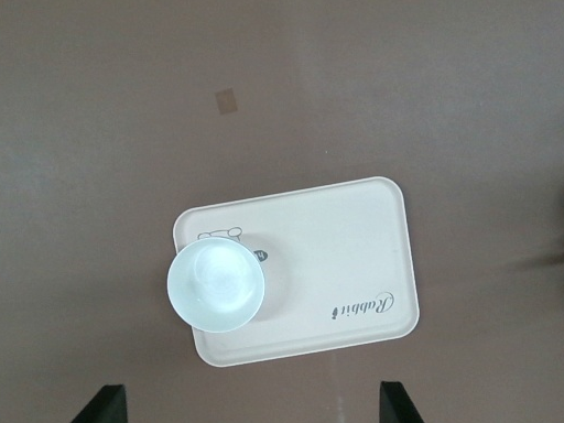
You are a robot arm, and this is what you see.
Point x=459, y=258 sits 57 cm from the camera.
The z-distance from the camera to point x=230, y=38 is 55 cm.
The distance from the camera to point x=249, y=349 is 58 cm.
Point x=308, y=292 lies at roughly 57 cm from the camera.
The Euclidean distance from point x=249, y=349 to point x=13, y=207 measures 37 cm.
